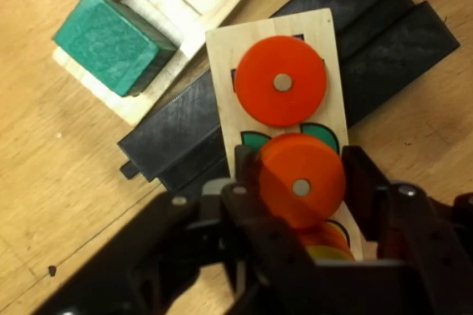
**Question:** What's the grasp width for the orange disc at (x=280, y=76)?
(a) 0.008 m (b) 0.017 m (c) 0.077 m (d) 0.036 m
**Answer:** (d) 0.036 m

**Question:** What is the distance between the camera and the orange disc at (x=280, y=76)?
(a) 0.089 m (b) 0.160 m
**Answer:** (b) 0.160 m

